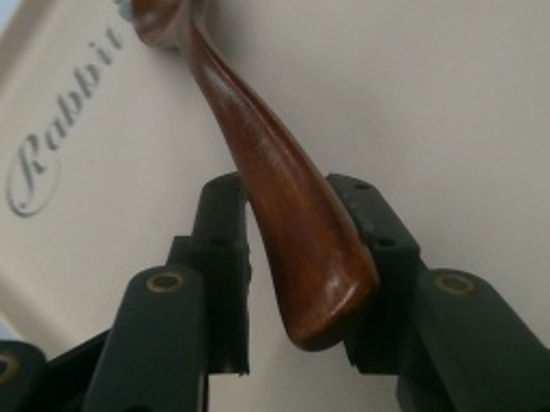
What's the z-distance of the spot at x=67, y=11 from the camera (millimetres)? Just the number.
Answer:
209
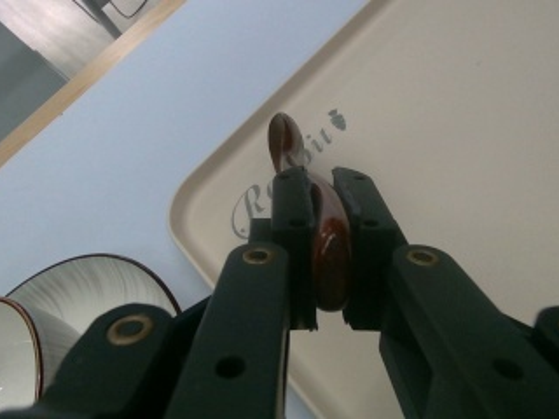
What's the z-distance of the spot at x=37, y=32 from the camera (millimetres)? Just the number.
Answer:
2501
